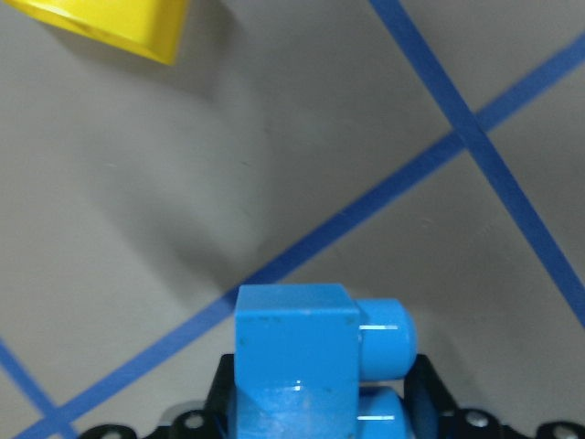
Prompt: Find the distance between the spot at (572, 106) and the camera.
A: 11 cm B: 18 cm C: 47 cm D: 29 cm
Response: B

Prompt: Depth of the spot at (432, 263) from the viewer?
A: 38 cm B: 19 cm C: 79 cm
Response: B

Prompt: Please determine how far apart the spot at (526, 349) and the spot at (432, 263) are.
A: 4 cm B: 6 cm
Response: B

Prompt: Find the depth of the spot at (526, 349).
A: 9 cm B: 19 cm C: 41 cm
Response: B

